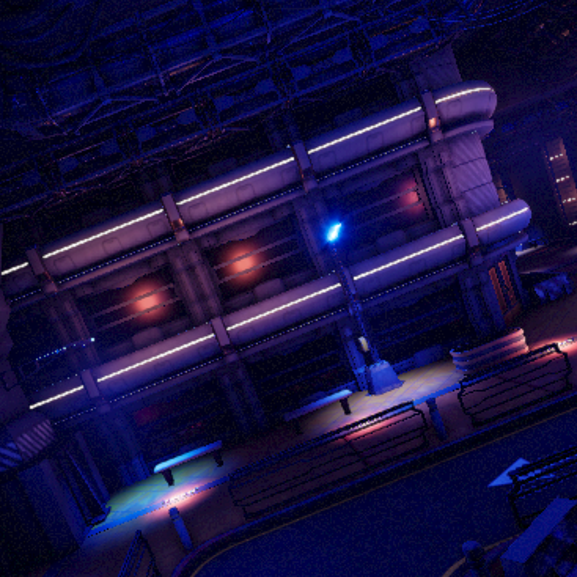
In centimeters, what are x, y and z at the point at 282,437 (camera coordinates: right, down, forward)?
(-25, 533, 1717)

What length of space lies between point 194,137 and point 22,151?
6988mm

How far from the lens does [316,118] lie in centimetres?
2017

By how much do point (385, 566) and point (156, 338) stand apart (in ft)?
42.0

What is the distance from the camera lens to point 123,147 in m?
15.9

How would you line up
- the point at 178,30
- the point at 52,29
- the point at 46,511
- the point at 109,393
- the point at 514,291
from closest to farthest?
the point at 52,29
the point at 178,30
the point at 46,511
the point at 109,393
the point at 514,291

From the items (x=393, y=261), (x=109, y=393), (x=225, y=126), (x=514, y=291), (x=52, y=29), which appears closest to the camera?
(x=52, y=29)

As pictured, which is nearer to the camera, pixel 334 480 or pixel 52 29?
pixel 52 29

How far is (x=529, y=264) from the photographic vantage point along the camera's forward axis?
36543mm

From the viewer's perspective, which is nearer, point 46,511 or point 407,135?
point 46,511

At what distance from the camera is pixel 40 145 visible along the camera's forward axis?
60.4 feet

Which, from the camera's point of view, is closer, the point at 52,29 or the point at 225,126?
the point at 52,29

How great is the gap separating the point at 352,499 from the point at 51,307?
13039 millimetres

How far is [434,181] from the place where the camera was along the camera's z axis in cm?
2016

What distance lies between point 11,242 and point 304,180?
11.0 metres

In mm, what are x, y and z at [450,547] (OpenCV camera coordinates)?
(2758, 4444, 8162)

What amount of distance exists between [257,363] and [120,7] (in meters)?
11.9

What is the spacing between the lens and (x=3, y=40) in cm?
1030

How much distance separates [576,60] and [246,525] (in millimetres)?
29854

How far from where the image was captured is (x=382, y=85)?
20.5 metres

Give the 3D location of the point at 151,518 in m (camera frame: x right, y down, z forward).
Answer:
(-4.09, 6.85, 13.87)

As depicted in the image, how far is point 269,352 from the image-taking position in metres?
19.5

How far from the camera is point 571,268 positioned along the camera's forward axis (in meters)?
29.2
